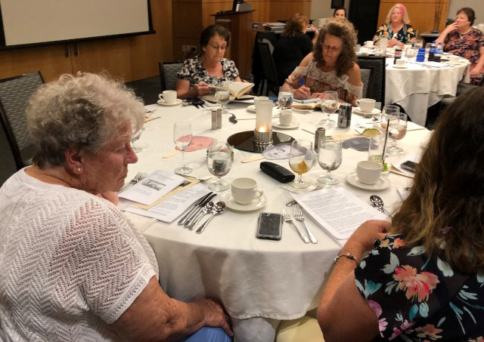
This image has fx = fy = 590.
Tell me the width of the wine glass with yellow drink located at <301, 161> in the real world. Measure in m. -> ~0.080 metres
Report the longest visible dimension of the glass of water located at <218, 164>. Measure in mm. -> ~162 millimetres
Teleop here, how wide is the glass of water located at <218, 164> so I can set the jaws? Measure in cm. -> ~8.5 centimetres
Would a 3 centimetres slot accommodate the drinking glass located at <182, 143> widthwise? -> no
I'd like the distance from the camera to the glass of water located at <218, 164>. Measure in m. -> ~1.982 metres
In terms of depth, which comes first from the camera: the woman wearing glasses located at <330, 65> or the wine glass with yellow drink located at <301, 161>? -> the wine glass with yellow drink
